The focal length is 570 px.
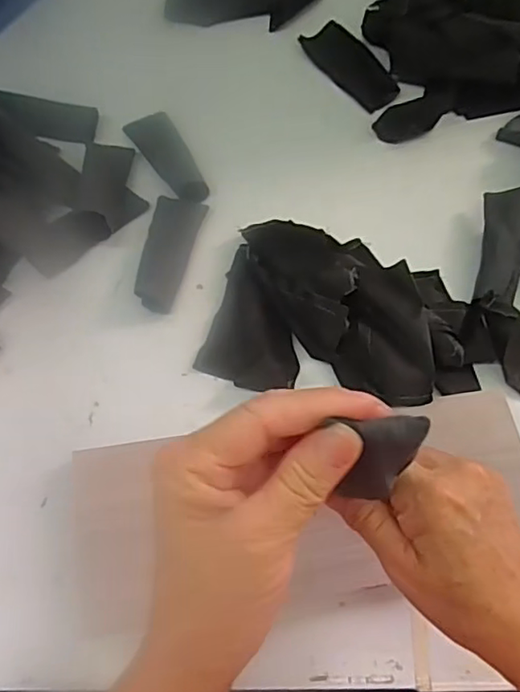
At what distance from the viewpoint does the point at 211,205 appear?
0.505 meters

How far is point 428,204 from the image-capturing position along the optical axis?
0.524 m

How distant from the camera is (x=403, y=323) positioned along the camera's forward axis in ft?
1.368

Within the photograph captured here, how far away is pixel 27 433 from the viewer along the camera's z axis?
416mm

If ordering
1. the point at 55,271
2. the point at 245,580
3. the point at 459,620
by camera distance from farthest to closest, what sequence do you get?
1. the point at 55,271
2. the point at 459,620
3. the point at 245,580

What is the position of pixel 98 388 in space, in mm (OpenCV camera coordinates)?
(-122, 32, 433)

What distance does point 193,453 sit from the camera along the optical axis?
0.199 meters

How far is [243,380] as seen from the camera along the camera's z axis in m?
0.419

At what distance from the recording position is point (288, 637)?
1.165ft

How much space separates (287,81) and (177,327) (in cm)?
30.2

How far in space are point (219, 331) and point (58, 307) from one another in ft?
0.433

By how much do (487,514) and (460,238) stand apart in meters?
0.305

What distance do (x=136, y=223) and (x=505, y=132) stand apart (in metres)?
0.352

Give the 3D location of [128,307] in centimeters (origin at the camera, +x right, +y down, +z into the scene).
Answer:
(-10.6, -3.1, 46.4)

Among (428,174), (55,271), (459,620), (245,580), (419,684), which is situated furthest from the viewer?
(428,174)

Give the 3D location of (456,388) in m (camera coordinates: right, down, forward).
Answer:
(0.149, 0.032, 0.433)

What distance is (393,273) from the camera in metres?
0.434

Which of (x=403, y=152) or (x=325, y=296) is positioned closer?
(x=325, y=296)

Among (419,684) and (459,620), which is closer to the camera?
(459,620)

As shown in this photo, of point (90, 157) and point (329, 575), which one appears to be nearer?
point (329, 575)

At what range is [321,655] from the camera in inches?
13.97

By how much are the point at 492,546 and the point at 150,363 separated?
28.1 centimetres

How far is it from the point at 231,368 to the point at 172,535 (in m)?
0.236
